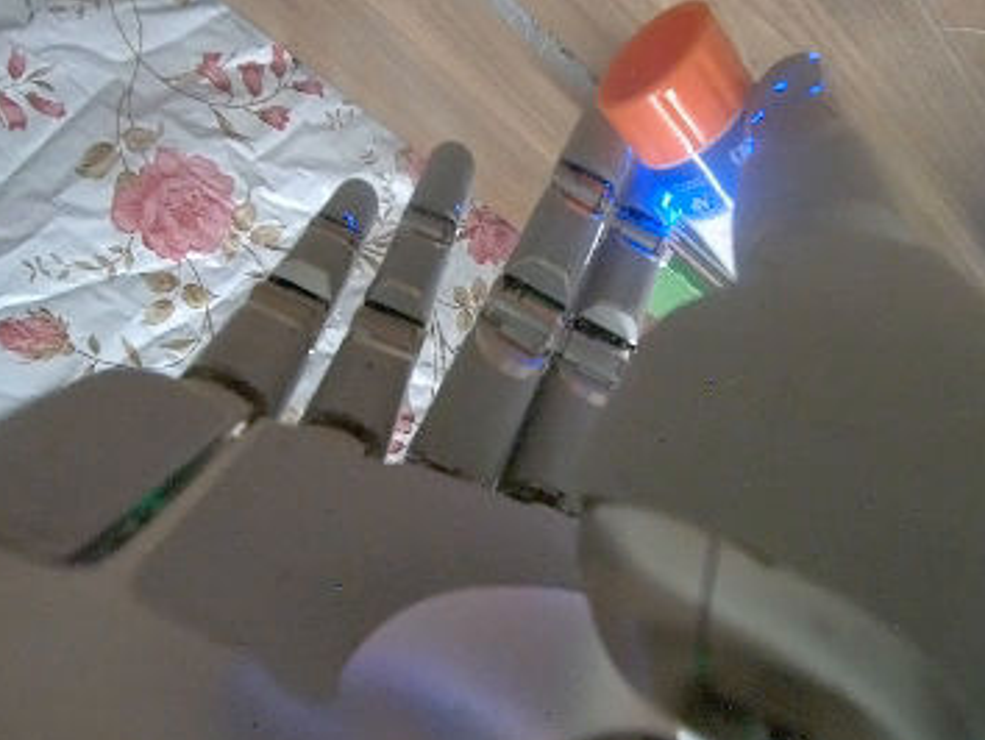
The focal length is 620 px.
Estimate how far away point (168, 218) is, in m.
0.47
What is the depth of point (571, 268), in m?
0.13
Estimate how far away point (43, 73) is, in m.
0.43
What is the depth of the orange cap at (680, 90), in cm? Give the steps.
True size ≈ 2.6 cm
Endpoints: (634, 33), (716, 135)
Size in the image = √((716 − 634)² + (135 − 33)²) = 131 px
Distance = focal length × true size ÷ size in the image = 620 × 2.6 ÷ 131 = 12.3 cm
